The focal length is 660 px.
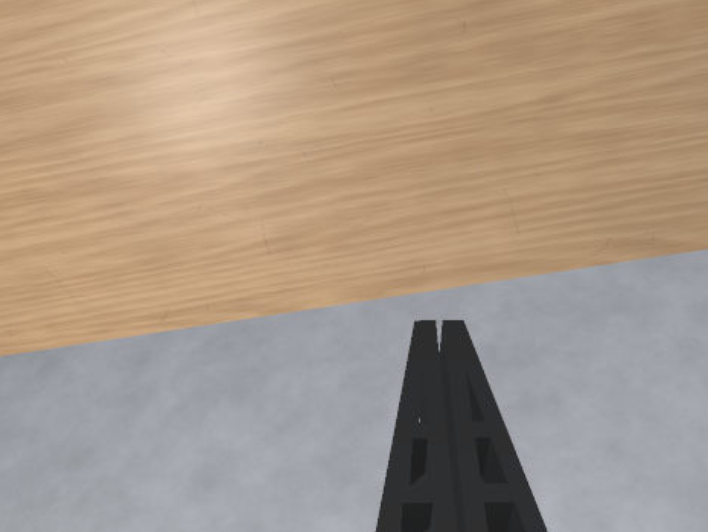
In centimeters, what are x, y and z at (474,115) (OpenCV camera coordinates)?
(8.3, -10.4, 45.6)

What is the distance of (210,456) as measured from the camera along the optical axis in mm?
750

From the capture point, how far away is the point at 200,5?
16.27 inches

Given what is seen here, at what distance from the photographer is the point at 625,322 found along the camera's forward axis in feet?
2.479

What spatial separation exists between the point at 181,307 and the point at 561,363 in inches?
16.52

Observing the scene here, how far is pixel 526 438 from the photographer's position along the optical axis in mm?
673

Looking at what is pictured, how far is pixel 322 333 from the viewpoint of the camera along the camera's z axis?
33.75 inches

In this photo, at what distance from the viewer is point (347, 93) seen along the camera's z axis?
44.8 cm

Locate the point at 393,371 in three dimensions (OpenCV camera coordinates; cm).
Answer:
(4.7, 12.6, 78.2)

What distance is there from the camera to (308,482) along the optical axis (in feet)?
2.280

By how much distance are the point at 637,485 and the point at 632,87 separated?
1.240 ft

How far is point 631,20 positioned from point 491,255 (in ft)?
0.666

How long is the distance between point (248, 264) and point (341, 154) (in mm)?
132

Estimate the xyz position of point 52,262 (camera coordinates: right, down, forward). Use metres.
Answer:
(-0.247, -0.002, 0.555)

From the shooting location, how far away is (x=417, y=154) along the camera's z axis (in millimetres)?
478

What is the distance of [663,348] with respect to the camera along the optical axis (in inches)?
28.20
